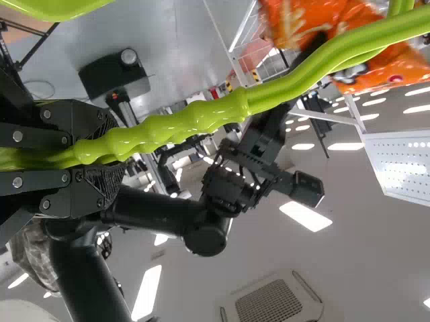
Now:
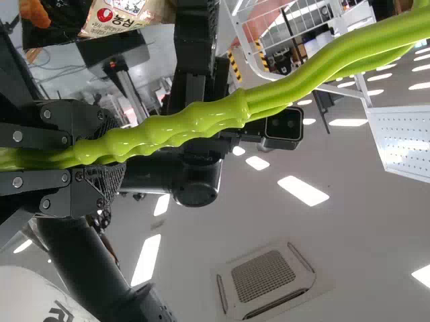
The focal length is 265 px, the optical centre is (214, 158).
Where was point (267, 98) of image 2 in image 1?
moved
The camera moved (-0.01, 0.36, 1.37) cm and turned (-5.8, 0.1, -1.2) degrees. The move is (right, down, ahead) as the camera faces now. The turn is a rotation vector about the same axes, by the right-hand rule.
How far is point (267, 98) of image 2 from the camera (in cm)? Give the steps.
Match in image 1: it moved, so can't triangulate
Depth by eye ≈ 12.0 cm
